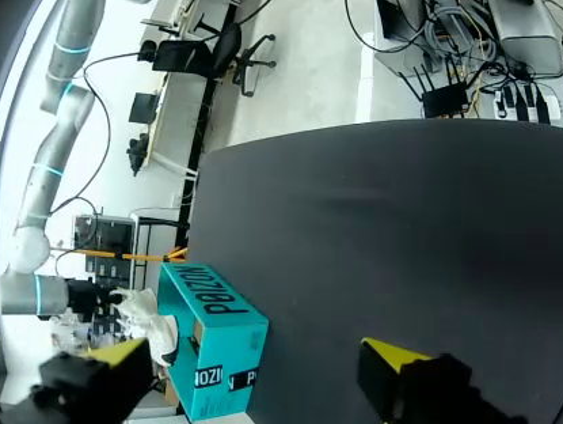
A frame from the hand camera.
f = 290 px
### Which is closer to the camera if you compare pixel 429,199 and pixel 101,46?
Pixel 429,199.

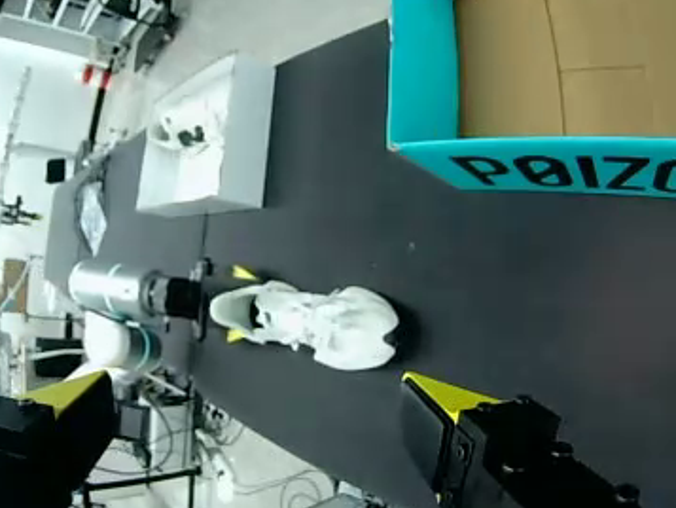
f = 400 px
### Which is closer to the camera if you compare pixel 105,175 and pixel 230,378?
Pixel 230,378.

